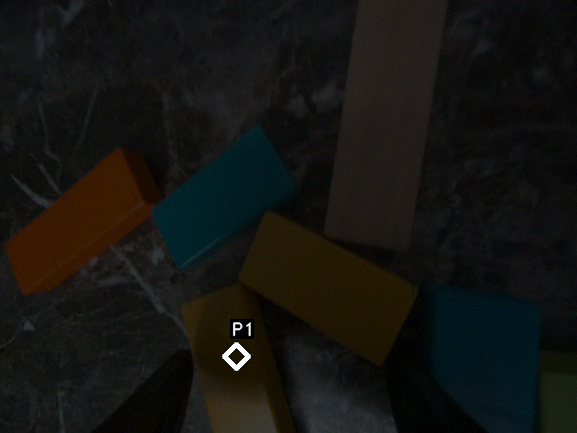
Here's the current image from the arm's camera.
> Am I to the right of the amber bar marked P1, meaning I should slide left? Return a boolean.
true
